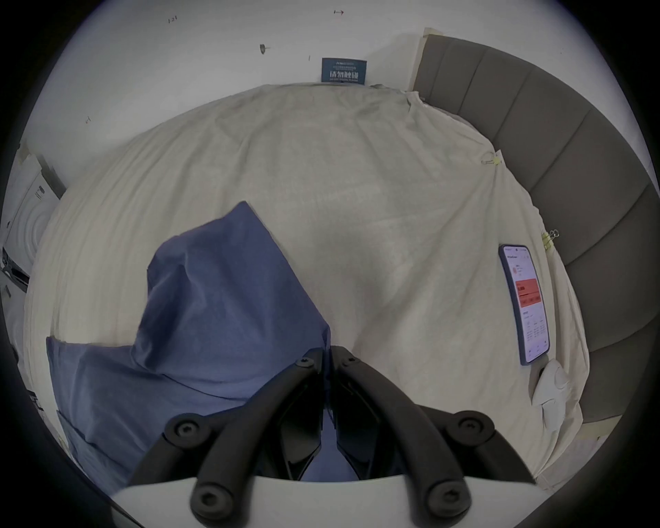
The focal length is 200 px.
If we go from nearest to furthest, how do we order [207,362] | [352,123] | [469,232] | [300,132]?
[207,362] < [469,232] < [300,132] < [352,123]

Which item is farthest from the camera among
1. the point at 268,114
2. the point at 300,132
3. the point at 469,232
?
the point at 268,114

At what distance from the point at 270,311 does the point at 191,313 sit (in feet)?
0.274

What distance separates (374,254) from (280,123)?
0.325 metres

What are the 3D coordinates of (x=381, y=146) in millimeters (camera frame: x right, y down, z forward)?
(84, -194, 276)

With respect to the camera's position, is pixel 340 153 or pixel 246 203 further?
pixel 340 153

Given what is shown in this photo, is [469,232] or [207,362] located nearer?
[207,362]

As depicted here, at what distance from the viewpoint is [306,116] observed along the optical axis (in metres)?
0.328

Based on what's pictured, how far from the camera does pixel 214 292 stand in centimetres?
15.9

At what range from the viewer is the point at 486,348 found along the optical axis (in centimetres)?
15.0

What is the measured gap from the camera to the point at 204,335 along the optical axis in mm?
146

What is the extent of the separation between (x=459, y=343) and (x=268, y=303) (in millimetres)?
183

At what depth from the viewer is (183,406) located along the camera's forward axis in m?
0.114

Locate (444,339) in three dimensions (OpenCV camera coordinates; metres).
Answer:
(0.108, 0.071, 0.155)

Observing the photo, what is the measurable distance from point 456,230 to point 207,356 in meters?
0.297

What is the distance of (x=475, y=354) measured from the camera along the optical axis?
0.487 feet

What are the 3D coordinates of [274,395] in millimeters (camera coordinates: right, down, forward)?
(-21, 49, 60)

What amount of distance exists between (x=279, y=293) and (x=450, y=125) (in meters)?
0.520

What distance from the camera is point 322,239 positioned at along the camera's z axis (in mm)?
195

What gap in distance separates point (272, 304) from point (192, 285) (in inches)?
3.43

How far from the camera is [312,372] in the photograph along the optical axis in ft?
0.257

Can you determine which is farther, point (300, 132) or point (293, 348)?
point (300, 132)

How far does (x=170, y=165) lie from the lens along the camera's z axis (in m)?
0.258
